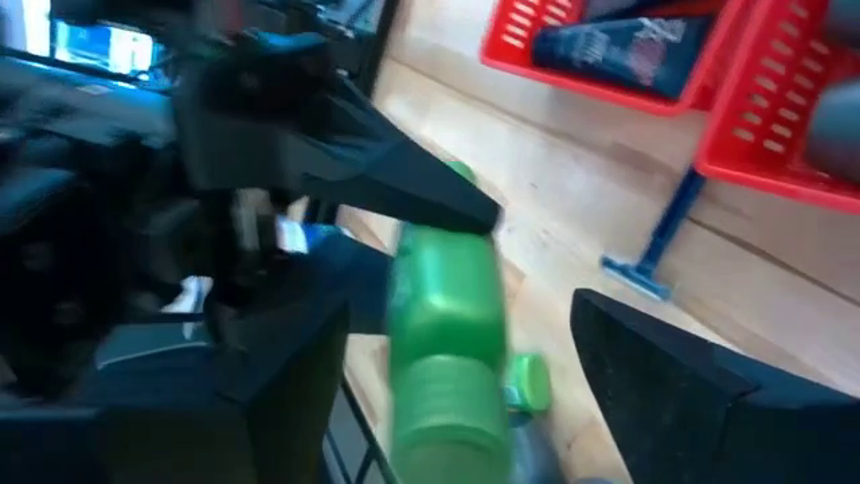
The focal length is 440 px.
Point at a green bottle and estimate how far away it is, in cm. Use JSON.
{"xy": [446, 304], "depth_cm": 8.4}
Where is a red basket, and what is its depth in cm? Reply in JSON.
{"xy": [789, 62], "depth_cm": 17.8}
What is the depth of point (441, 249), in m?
0.101
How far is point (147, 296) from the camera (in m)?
0.126
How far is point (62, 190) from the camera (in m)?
0.108
